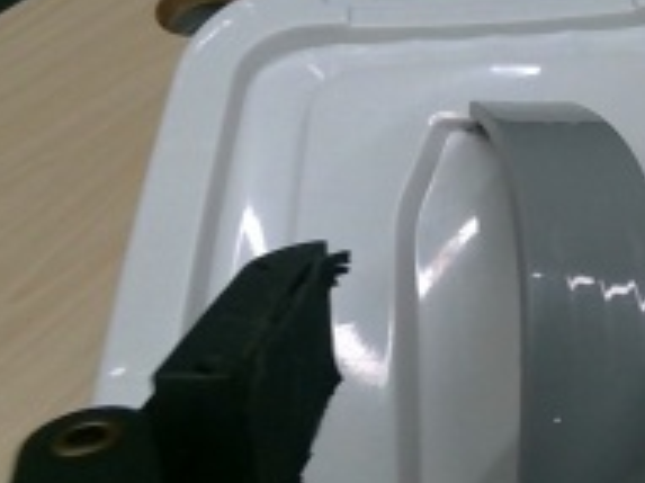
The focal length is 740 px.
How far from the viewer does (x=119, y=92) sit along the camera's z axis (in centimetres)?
40.3

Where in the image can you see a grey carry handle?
(592, 346)

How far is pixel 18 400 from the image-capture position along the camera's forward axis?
31.5 cm

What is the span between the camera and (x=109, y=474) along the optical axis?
67 millimetres

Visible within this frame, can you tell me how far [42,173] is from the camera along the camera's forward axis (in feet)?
1.249

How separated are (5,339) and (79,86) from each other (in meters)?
0.144

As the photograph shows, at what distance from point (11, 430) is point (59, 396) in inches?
0.79

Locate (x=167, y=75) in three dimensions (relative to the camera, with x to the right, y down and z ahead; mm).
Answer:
(-77, -85, 404)

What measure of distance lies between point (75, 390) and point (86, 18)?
0.226 meters

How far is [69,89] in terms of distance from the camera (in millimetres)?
412

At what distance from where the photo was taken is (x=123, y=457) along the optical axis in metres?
0.069

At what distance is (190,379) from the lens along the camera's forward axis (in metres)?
0.074

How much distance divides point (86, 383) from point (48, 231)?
83mm

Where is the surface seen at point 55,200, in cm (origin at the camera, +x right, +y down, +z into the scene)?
(-12.0, -1.8, 37.0)

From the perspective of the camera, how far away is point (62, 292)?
0.340 m
